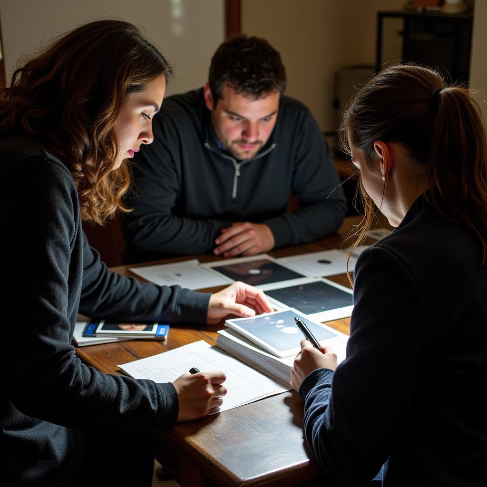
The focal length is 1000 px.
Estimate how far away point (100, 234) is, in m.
3.596
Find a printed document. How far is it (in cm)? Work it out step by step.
Pixel: (209, 362)
Edges: (118, 366), (289, 388)
Span in the image = √((289 − 118)² + (388 − 366)²) = 172 px
Actual span ≈ 31.8 cm
Depth = focal length × actual span ÷ span in the image = 1000 × 31.8 ÷ 172 = 184.9 cm
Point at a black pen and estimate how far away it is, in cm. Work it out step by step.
Pixel: (307, 333)
Edges: (295, 316), (321, 350)
Span in the image = √((321 − 295)² + (350 − 316)²) = 43 px
Actual span ≈ 8.0 cm
Depth = focal length × actual span ÷ span in the image = 1000 × 8.0 ÷ 43 = 186.0 cm
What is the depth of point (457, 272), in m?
1.524
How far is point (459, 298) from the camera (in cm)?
151.8
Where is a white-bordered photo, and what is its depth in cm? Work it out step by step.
Pixel: (283, 331)
Edges: (226, 324), (347, 337)
Span in the image = √((347 − 226)² + (337 − 324)²) = 122 px
Actual span ≈ 23.8 cm
Depth = focal length × actual span ÷ span in the image = 1000 × 23.8 ÷ 122 = 195.1 cm
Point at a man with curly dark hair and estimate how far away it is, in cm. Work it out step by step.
Pixel: (233, 165)
Edges: (138, 261), (287, 97)
Span in the image = √((287 − 138)² + (261 − 97)²) = 222 px
Actual span ≈ 59.4 cm
Depth = focal length × actual span ÷ span in the image = 1000 × 59.4 ÷ 222 = 267.6 cm
